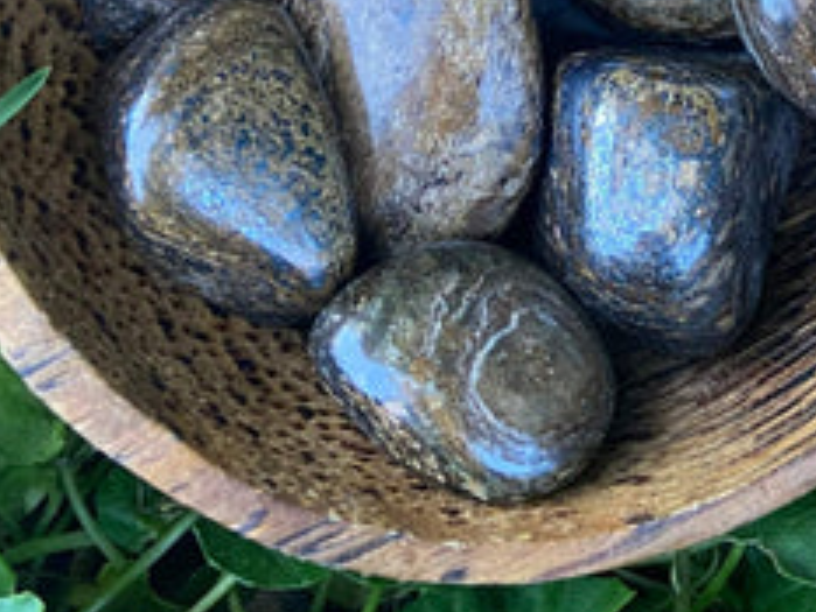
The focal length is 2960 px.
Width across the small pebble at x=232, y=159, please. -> The small pebble at x=232, y=159: about 2.1 cm.
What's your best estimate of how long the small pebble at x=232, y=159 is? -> I'd say 3.2 cm.
